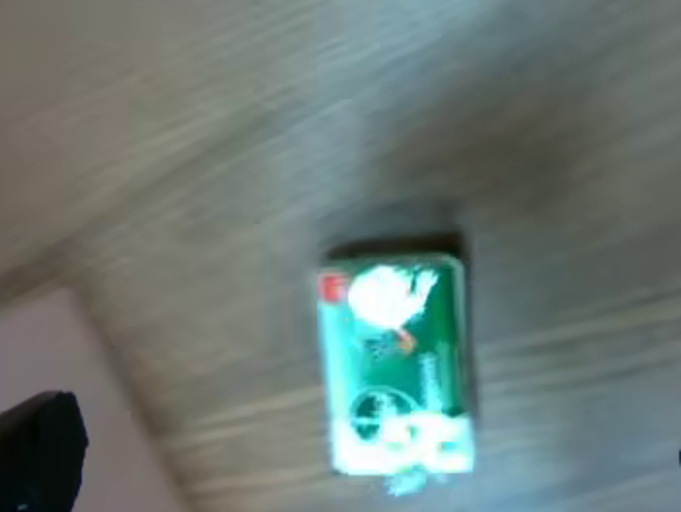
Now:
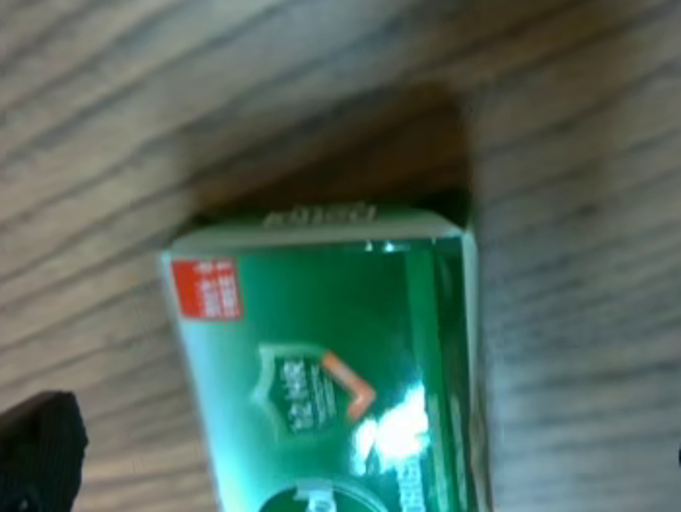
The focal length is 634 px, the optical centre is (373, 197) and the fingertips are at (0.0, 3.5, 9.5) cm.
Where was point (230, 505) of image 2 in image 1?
[335, 403]
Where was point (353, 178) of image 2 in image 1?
[404, 240]
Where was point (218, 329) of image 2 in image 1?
[340, 308]
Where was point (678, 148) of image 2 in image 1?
[583, 218]
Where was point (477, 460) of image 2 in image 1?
[467, 381]
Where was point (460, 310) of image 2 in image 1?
[455, 299]
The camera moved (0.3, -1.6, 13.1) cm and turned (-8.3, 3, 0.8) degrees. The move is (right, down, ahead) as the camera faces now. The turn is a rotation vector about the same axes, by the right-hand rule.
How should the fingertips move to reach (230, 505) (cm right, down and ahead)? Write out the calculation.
Same point in image 1: (335, 403)
Lens distortion: small
With the camera's turn undone = (335, 403) rotated by (8.3, -3, -0.8) degrees = (306, 307)
Shift in y = 307 - 505 = -198 px
Pixels from centre = 307 - 197 = 110 px
Depth = (focal length × move down - pixels from centre × move ahead) / shift = (634 × (-1.6) - 110 × 13.1) / (-198) = (-1014.4 - 1441) / (-198) = -2455.4 / (-198) = 12.4 cm
Right of the camera = (x - centre x) × depth / focal length = (230 - 373) × 12.4 / 634 = -2.8 cm
Down from the camera = (y - centre y) × depth / focal length = (505 - 197) × 12.4 / 634 = 6.0 cm
Offset = (right, down, depth) - fingertips = (-2.8, 6.0, 12.4) - (0.0, 3.5, 9.5) = (-2.8, 2.5, 2.9) cm
Would closing now pinch that exact spot? no
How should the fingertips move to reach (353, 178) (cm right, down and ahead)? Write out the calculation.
Same point in image 1: (404, 240)
Lens distortion: small
With the camera's turn undone = (404, 240) rotated by (8.3, -3, -0.8) degrees = (371, 148)
Shift in y = 148 - 178 = -30 px
Pixels from centre = 148 - 197 = -49 px
Depth = (focal length × move down - pixels from centre × move ahead) / shift = (634 × (-1.6) - (-49) × 13.1) / (-30) = (-1014.4 - (-641.9)) / (-30) = -372.5 / (-30) = 12.4 cm
Right of the camera = (x - centre x) × depth / focal length = (353 - 373) × 12.4 / 634 = -0.4 cm
Down from the camera = (y - centre y) × depth / focal length = (178 - 197) × 12.4 / 634 = -0.4 cm
Offset = (right, down, depth) - fingertips = (-0.4, -0.4, 12.4) - (0.0, 3.5, 9.5) = (-0.4, -3.9, 2.9) cm
Would closing now pinch that exact spot? no
